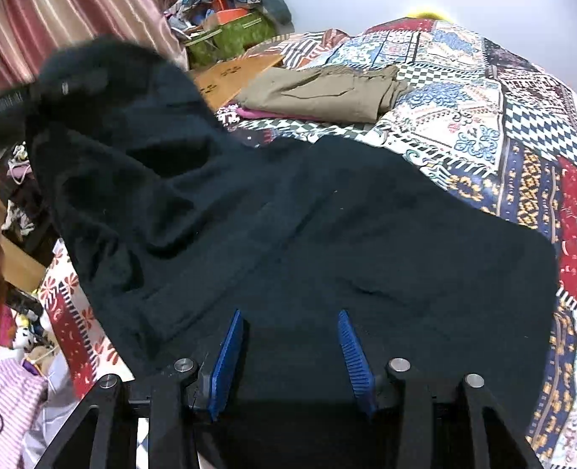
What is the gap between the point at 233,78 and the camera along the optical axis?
703mm

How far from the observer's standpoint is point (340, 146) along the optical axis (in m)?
0.17

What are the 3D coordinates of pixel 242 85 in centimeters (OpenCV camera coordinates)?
(-12.8, -42.0, 64.4)

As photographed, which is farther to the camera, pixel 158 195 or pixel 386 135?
pixel 386 135

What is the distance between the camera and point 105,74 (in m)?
0.13

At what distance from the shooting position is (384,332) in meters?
0.11

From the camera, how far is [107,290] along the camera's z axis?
14.3 centimetres

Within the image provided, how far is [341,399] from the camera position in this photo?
0.300 feet

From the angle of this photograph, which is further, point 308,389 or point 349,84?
point 349,84

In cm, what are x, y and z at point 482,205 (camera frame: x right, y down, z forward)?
(18.0, -3.0, 19.4)

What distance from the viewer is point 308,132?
32.6cm

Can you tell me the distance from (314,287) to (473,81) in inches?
16.63

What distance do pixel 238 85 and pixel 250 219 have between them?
2.142ft

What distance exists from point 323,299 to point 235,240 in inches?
2.52

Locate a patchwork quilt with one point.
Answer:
(527, 112)

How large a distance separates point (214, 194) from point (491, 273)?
175 mm

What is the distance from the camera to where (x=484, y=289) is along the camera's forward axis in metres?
0.10

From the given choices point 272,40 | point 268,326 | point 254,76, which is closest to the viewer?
point 268,326
